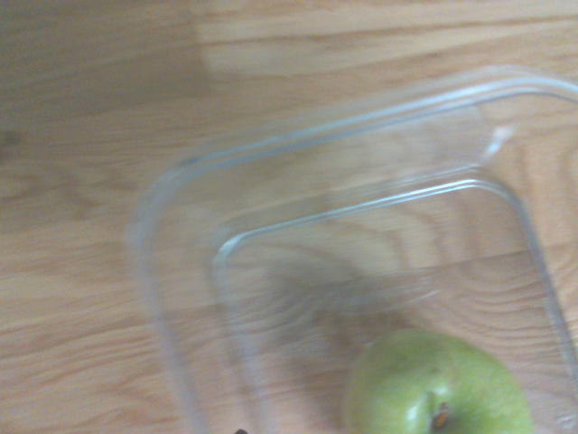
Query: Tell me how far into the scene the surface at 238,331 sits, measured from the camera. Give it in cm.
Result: 27.1
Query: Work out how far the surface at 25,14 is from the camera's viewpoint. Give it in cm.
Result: 24.3
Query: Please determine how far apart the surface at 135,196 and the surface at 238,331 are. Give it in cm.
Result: 8.3
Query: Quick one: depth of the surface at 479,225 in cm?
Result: 26.8
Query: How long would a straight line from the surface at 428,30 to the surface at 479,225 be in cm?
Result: 9.5
